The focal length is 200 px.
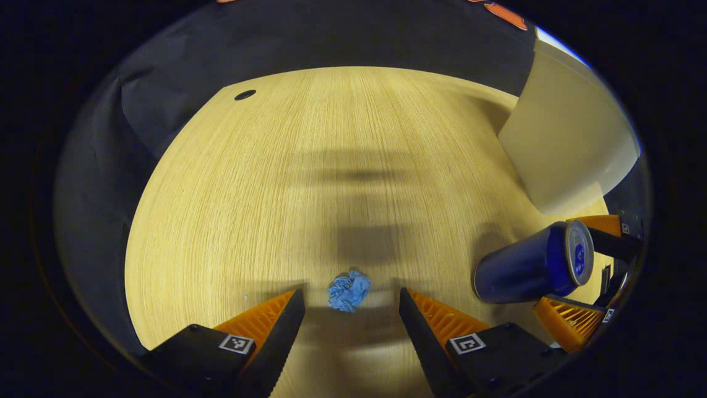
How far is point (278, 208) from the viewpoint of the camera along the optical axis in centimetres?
20.0

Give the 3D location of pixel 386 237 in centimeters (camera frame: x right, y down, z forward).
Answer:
(3.2, 4.2, 18.5)

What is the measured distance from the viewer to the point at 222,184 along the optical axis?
0.719 feet

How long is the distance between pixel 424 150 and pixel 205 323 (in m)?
0.365

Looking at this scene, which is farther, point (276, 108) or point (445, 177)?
point (276, 108)

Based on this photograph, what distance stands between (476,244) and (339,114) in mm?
284

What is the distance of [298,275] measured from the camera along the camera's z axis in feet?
0.535

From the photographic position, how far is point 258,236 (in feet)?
0.600

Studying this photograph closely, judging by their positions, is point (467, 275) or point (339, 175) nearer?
point (467, 275)

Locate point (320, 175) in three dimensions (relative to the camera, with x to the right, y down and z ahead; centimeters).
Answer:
(-3.8, -3.1, 22.4)

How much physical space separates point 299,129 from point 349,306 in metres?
0.268

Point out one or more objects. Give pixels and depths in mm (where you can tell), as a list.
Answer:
- small blue crumpled paper [349,291]: 149 mm
- wooden desktop [338,170]: 229 mm
- bin [567,133]
- blue pop can [524,266]

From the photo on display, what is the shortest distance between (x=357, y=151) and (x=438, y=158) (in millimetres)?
108

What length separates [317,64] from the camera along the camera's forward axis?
0.412 metres

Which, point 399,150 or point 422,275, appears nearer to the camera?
point 422,275

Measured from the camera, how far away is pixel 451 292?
0.506 ft

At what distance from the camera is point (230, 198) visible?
208 millimetres

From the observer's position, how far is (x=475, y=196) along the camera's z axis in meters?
0.213
